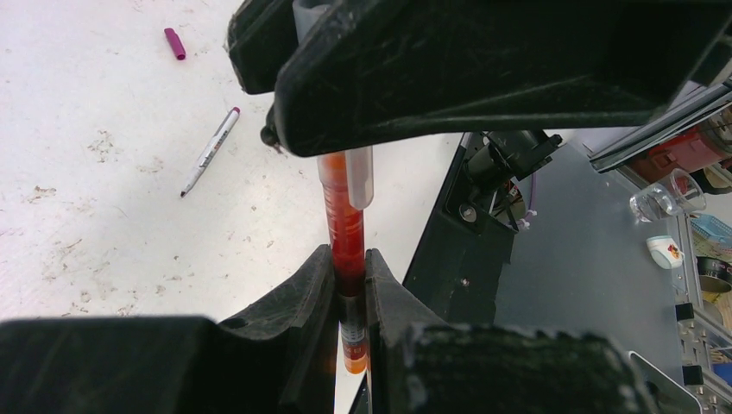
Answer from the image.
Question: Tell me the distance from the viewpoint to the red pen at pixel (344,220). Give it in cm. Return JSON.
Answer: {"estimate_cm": 10.0}

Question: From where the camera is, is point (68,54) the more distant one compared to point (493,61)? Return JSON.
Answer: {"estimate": true}

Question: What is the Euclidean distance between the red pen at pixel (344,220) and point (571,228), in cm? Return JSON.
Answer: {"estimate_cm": 65.8}

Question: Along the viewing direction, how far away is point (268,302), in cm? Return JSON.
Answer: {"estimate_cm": 8.9}

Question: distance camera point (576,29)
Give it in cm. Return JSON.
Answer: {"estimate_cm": 7.0}

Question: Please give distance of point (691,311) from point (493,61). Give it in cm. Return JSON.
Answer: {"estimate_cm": 85.1}

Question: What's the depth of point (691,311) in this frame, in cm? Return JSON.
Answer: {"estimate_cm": 66.5}

